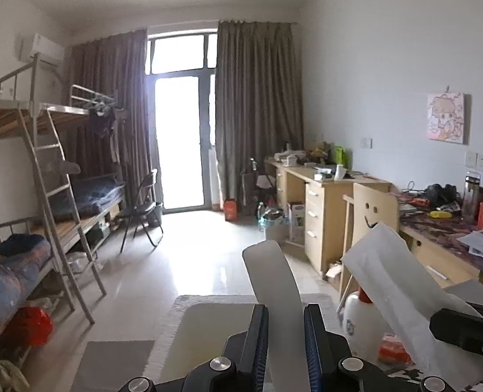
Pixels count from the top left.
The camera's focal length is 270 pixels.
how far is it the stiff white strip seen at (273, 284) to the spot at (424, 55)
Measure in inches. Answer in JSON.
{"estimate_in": 74.1}

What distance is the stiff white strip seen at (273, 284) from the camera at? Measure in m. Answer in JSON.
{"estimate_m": 0.126}

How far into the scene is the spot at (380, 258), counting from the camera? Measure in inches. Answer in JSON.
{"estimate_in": 5.5}

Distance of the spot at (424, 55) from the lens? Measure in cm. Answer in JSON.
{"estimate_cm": 127.5}

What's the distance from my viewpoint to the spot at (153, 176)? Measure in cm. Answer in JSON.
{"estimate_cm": 276.5}

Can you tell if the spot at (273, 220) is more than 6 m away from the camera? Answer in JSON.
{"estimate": false}

